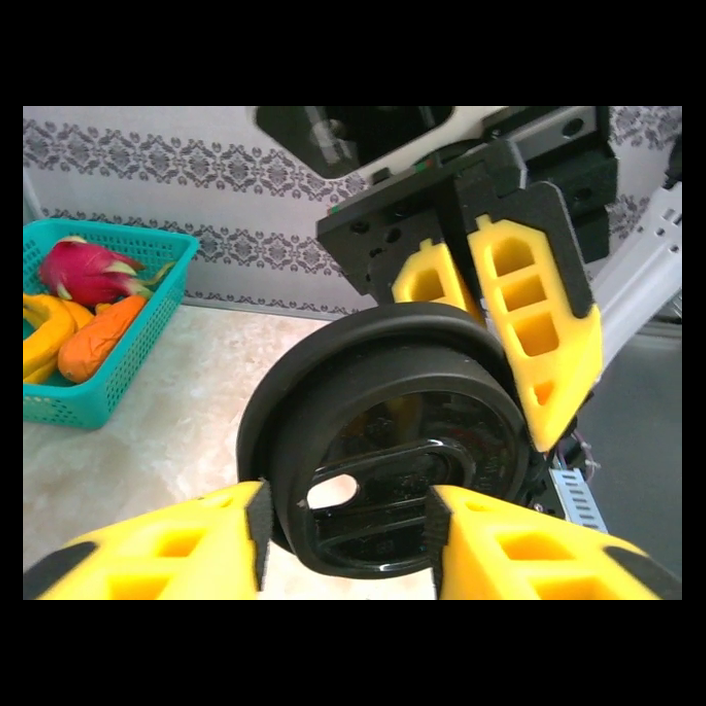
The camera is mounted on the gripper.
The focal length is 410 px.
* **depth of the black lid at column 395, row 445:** 0.109 m
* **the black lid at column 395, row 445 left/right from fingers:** 0.012 m to the right
